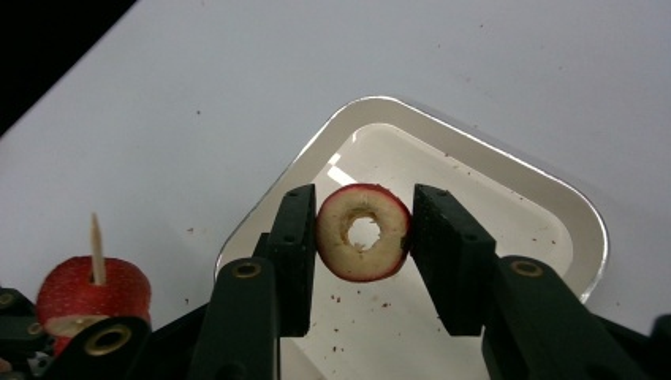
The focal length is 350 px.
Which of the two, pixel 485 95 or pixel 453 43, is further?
pixel 453 43

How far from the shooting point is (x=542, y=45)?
0.648 feet

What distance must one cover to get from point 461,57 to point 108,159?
0.953ft

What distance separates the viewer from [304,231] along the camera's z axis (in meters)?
0.074

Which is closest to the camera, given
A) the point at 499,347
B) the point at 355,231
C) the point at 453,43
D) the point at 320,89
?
the point at 499,347

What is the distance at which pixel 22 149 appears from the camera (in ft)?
1.126

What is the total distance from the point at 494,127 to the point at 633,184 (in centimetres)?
6.7

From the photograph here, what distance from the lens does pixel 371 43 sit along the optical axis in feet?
0.795

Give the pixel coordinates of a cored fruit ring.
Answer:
(363, 231)

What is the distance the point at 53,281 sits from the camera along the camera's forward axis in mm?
103

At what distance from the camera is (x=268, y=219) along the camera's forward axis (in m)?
0.207

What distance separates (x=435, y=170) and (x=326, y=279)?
0.084m

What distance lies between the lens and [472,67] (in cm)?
20.8

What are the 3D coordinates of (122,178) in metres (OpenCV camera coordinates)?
(-0.173, -0.009, 0.278)

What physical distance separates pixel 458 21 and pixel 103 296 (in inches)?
9.46

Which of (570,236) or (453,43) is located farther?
(453,43)

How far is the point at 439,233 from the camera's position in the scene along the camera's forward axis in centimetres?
8.0

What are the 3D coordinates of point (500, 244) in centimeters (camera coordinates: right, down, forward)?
(7.9, 2.6, 16.3)
